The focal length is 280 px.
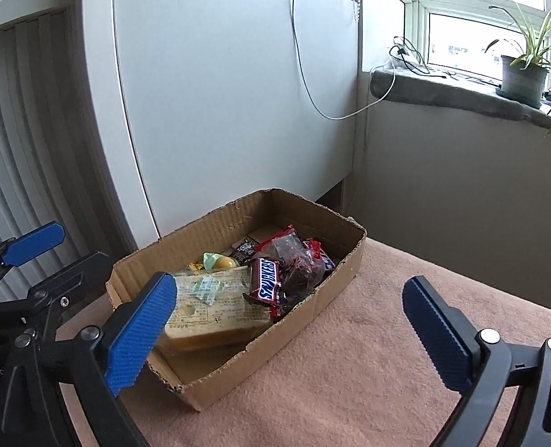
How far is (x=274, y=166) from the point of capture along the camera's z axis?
530 mm

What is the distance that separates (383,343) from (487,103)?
0.597 metres

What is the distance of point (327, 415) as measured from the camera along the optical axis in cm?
19.4

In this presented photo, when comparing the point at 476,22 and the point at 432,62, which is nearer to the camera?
the point at 476,22

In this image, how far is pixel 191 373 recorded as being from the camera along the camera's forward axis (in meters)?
0.228

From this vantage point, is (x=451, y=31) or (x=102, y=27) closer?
(x=102, y=27)

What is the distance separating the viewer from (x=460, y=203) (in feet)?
2.060

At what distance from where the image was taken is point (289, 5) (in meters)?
0.380

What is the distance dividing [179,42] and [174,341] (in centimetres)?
33.9

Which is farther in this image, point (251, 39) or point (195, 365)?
point (251, 39)

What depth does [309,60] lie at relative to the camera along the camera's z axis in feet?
1.584

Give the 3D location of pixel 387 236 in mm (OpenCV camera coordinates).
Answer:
(362, 46, 847)

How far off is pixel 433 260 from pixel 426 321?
817mm

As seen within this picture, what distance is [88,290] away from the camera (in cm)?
11.7

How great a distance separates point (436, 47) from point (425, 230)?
39.40 inches

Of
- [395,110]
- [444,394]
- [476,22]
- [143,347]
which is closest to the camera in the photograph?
[143,347]

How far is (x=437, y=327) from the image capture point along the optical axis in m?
0.076

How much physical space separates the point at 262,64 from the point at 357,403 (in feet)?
1.565

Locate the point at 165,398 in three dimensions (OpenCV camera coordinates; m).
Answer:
(-0.104, 0.167, 0.205)

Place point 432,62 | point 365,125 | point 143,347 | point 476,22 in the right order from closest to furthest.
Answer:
1. point 143,347
2. point 365,125
3. point 476,22
4. point 432,62

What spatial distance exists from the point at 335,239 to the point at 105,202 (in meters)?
0.363

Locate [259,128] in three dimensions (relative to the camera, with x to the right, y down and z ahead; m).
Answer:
(-0.028, -0.164, 0.455)

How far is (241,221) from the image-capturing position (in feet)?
1.249
